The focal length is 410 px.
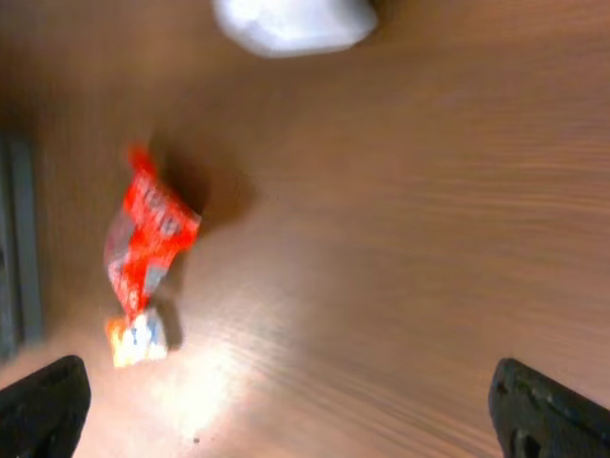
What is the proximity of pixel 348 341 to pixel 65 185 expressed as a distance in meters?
0.45

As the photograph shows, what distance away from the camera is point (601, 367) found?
23.0 cm

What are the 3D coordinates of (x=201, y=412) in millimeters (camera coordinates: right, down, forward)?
(-109, 193, 428)

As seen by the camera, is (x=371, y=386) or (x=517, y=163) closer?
(x=517, y=163)

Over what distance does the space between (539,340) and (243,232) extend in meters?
0.24

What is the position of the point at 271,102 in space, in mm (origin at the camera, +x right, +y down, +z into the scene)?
(-28, -103, 336)

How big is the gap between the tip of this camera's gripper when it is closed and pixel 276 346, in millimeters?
275

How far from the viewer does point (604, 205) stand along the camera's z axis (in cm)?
22.2

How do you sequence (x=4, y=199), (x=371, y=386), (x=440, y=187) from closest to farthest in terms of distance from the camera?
(x=440, y=187) < (x=371, y=386) < (x=4, y=199)

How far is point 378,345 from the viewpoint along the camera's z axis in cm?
30.5

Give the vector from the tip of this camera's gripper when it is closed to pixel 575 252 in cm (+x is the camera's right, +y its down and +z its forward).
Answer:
(15.3, -2.2, 13.7)

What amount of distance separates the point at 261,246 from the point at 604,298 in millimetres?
239

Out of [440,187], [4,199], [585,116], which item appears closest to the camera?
[585,116]

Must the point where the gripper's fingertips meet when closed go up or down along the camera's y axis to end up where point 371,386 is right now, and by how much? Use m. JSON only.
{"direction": "down", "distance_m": 0.083}

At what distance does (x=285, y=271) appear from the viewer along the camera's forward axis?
346mm

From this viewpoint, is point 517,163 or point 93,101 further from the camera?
point 93,101

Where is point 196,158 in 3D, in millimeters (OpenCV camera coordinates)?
(-105, -68, 391)

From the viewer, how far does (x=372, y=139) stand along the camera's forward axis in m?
0.29

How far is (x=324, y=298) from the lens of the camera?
1.071 ft

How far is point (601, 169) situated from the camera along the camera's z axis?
221 mm

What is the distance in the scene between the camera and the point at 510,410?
0.09m

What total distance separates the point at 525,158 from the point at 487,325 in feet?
0.34

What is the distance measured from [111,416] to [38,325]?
202 millimetres

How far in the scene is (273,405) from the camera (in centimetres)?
36.9

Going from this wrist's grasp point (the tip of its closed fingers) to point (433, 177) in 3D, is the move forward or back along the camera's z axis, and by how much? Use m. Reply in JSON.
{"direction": "forward", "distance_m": 0.175}

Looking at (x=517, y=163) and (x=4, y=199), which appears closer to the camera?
(x=517, y=163)

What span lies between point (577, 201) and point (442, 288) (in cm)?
9.1
